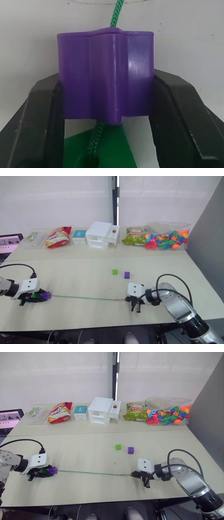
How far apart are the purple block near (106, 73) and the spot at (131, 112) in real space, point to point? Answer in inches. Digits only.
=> 0.6
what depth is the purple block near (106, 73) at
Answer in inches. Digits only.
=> 3.2
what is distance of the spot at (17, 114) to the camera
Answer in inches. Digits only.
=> 2.7
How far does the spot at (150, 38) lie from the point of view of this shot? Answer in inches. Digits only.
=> 3.4
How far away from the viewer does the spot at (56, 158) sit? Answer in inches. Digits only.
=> 2.8
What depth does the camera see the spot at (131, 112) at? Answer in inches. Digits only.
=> 3.4
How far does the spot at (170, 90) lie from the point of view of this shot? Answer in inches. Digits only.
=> 3.0
